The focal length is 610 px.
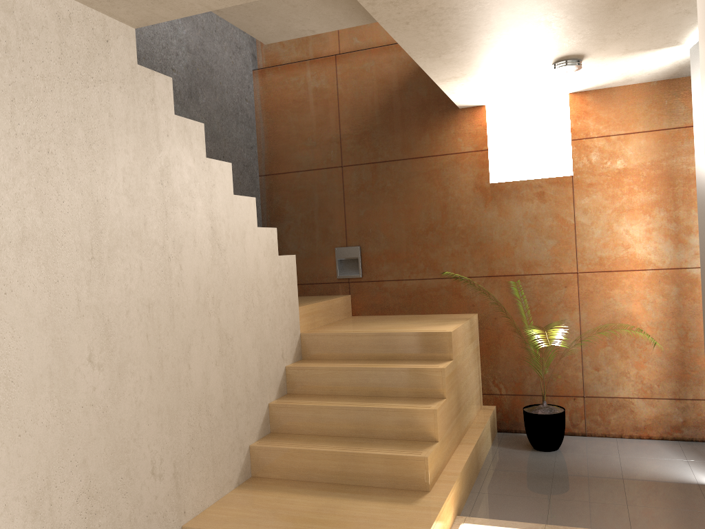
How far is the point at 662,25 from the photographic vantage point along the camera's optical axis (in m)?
3.14

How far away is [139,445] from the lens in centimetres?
266

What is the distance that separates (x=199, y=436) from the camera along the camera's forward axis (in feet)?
10.1

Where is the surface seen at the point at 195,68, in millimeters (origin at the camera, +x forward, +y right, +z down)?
(4574, -1173, -1467)

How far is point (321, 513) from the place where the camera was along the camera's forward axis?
9.68 feet

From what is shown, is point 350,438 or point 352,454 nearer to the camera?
point 352,454

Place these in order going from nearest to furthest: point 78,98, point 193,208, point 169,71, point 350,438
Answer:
point 78,98, point 193,208, point 350,438, point 169,71

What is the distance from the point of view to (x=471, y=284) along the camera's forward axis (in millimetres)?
4372

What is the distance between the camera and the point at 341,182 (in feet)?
16.8

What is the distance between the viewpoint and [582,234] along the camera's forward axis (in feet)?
14.6

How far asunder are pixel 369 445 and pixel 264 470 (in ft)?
2.05

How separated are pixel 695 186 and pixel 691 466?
186cm

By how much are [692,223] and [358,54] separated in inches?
111

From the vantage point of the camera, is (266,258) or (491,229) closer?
(266,258)

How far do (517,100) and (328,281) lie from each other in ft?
6.85

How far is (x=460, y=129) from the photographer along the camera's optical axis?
475 centimetres

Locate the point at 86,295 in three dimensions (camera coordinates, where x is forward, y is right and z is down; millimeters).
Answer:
(2420, -1055, 121)

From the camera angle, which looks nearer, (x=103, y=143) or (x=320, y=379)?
(x=103, y=143)

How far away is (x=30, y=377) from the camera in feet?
7.09

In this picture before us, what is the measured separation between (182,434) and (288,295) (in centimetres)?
134

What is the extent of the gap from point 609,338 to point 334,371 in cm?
206

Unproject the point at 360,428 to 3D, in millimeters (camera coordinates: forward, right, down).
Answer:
(3528, 46, 949)

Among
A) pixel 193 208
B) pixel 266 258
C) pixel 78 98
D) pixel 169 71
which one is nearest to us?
pixel 78 98
